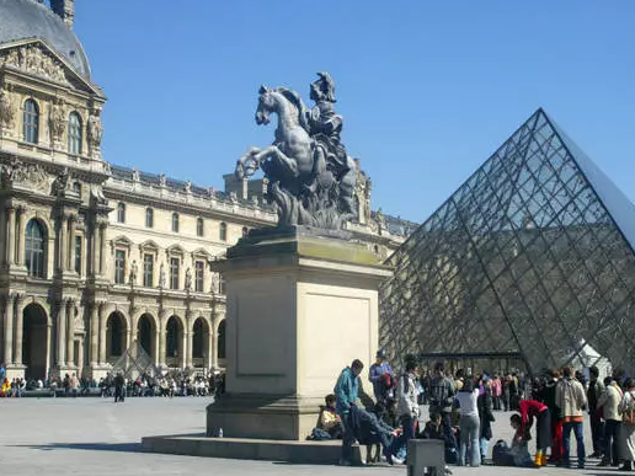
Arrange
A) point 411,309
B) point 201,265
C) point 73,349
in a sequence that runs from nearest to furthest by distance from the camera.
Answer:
1. point 411,309
2. point 73,349
3. point 201,265

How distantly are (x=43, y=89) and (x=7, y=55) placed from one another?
2597 millimetres

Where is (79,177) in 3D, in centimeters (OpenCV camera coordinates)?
(-1249, -316, 5468)

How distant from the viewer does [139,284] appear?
62558 mm

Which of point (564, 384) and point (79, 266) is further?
point (79, 266)

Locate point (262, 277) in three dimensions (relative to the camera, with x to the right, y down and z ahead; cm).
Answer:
(-65, 47, 1243)

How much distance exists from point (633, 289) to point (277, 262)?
23.4 metres

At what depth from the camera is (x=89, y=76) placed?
5661cm

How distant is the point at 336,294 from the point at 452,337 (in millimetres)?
24600

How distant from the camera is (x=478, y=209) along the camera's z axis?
39.7 metres

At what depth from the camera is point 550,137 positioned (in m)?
39.3

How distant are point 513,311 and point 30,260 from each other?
26.6m

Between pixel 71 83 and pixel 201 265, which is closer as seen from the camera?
pixel 71 83

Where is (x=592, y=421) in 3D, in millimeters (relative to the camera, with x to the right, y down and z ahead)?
(3789, 2525, 14527)

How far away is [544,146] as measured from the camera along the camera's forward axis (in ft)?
129

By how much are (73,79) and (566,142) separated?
90.6 feet

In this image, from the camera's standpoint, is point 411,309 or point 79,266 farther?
point 79,266

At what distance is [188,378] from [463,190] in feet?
82.8

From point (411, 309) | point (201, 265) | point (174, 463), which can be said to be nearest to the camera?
point (174, 463)

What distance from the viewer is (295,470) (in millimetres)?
10963

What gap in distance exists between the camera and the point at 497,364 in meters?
37.2

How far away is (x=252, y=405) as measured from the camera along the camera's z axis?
12.2 meters

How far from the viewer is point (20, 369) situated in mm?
49186
